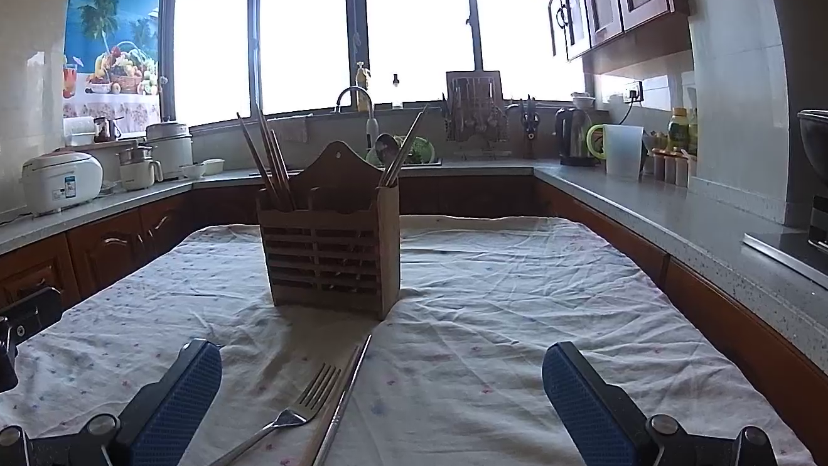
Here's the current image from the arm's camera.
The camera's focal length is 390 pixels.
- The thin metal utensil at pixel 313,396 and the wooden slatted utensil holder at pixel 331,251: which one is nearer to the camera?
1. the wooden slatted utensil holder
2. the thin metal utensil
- 2. the thin metal utensil
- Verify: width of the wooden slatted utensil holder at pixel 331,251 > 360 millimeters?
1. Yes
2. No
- 2. No
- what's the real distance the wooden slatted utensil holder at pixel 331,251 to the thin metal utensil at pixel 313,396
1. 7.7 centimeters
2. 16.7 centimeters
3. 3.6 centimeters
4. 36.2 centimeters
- 2. 16.7 centimeters
